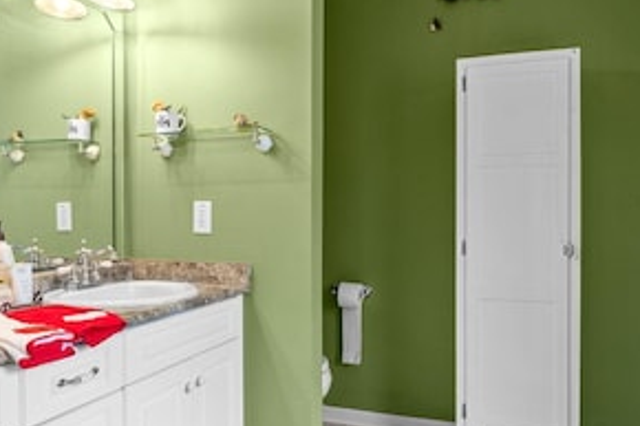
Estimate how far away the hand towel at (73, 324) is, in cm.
144.5
